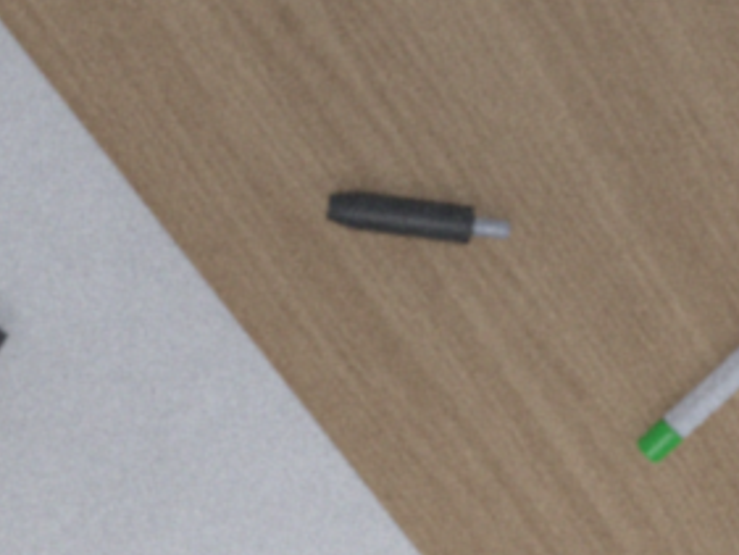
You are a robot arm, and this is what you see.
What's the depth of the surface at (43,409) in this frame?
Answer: about 36.8 cm
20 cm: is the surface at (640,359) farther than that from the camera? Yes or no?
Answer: yes
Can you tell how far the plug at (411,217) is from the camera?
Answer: about 33.8 cm
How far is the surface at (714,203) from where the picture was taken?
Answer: about 35.1 cm
